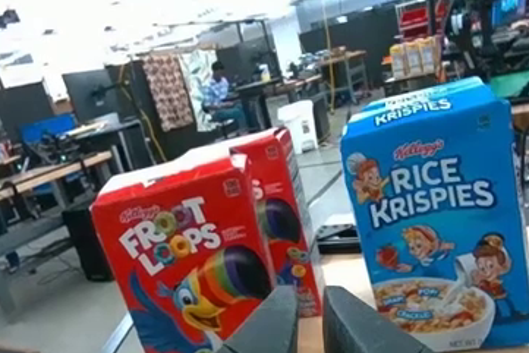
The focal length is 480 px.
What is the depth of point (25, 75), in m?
4.314
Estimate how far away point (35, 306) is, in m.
3.125
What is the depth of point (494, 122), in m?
0.201
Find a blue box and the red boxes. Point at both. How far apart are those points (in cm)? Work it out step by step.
Blue box: pixel (437, 210), depth ≈ 21.9 cm
Red boxes: pixel (217, 258), depth ≈ 22.1 cm
Difference in the image plane ≈ 10.4 cm
Depth difference = 22.1 − 21.9 = 0.2 cm
Total distance = √(difference in the image plane² + depth difference²) = √(10.4² + 0.2²) = 10.4 cm
